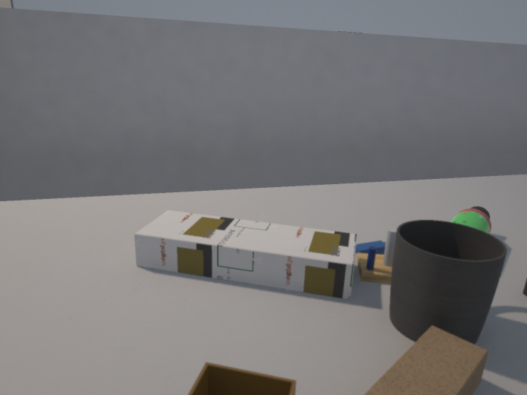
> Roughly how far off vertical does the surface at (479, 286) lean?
2°
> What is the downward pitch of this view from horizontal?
18°
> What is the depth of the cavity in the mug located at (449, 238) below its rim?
7.9 cm
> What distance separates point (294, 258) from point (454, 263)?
14.4 cm
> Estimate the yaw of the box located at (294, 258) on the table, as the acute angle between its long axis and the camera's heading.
77°
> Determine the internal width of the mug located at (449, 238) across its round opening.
7.9 cm
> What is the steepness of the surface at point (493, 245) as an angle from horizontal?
90°
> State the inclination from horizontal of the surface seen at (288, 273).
90°
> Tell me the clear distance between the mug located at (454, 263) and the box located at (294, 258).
3.4 cm
